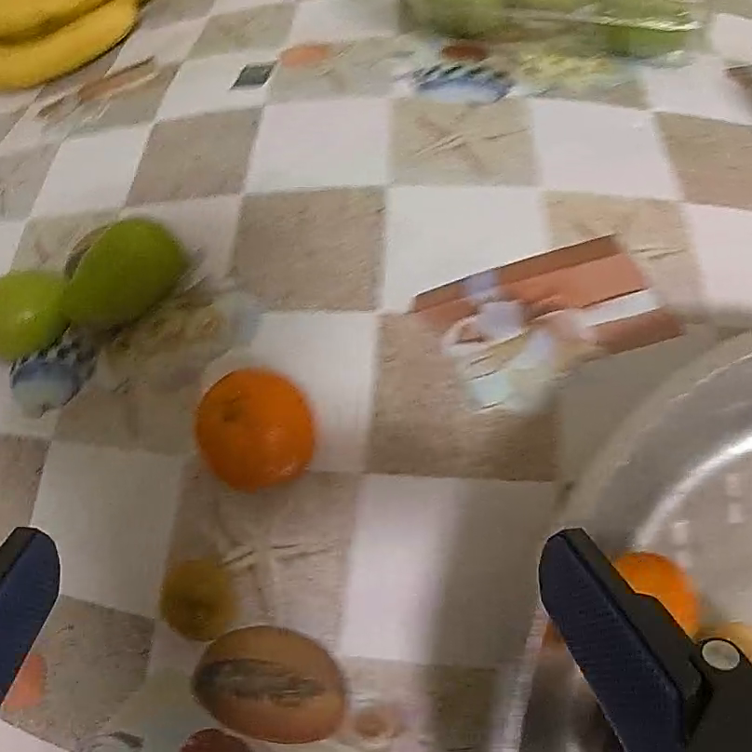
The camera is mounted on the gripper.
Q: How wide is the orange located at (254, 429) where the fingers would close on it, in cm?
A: 3.8 cm.
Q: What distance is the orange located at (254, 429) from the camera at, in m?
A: 0.169 m.
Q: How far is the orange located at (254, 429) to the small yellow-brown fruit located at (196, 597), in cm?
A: 5.8 cm.
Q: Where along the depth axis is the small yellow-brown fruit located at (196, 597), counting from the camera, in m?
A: 0.169 m.
